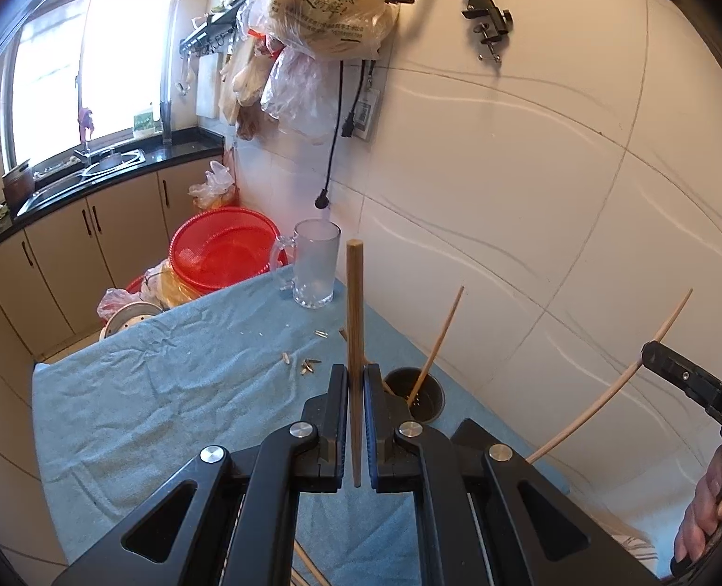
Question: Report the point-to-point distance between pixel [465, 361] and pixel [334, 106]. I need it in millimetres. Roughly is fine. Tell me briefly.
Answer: About 645 mm, straight-line.

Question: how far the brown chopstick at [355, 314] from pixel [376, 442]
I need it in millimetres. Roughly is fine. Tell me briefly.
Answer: The distance is about 47 mm.

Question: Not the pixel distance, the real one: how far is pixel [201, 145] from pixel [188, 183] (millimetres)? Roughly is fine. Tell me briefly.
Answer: Around 214 mm.

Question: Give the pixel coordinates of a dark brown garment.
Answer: This photo doesn't show any dark brown garment.

